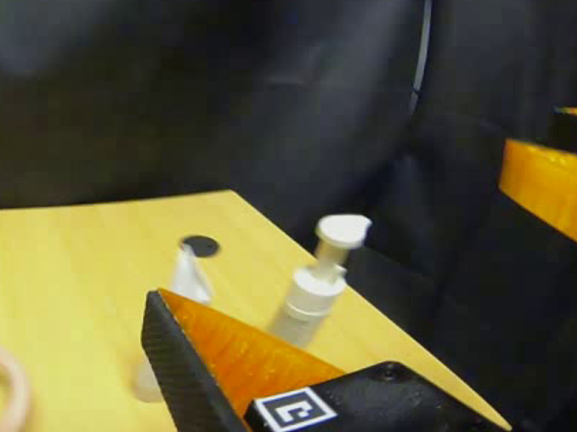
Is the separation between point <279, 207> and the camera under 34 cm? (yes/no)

no

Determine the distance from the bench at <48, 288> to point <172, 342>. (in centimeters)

About 35.4 cm.

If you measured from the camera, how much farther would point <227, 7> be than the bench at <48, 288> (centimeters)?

It's 13.1 cm deeper.

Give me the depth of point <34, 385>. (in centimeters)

That's 30.5 cm.

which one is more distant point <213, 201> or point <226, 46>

Point <213, 201> is deeper.

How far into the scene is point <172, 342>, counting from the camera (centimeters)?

Its depth is about 12.6 cm.

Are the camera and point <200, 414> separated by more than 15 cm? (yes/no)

no

